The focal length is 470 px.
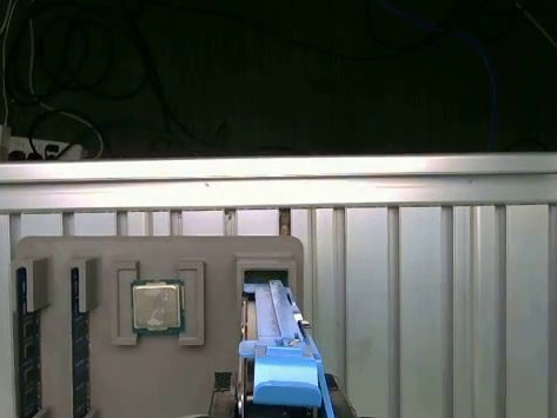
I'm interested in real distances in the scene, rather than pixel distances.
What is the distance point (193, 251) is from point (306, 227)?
0.275ft

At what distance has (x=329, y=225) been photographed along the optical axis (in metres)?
0.344

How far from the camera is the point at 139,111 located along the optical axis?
3.754ft

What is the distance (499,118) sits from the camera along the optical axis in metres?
1.199

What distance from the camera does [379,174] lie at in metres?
0.345

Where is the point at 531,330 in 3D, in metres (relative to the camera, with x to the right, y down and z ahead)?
(0.188, 0.090, 0.354)

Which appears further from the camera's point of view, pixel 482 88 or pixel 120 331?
pixel 482 88

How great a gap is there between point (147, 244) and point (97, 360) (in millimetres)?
93

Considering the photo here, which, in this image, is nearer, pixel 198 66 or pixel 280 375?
pixel 280 375

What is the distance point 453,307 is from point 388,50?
3.149 feet

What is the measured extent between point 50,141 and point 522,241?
1094mm

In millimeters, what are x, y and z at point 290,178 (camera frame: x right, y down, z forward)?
(8, -22, 342)

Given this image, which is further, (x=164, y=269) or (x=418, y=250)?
(x=418, y=250)

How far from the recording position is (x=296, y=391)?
12.5cm

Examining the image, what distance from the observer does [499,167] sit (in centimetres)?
34.8

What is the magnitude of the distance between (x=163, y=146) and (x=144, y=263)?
865mm

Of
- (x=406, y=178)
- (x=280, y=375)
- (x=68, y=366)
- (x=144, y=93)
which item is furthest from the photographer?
(x=144, y=93)

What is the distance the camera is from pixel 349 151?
117.4cm

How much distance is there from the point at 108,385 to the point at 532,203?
33.8 cm

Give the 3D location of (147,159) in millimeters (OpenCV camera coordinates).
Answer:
(-96, -36, 336)

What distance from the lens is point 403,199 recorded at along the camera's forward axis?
0.347 metres

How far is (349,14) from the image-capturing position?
3.828 ft

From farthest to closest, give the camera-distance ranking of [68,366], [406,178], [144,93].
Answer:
[144,93] → [406,178] → [68,366]
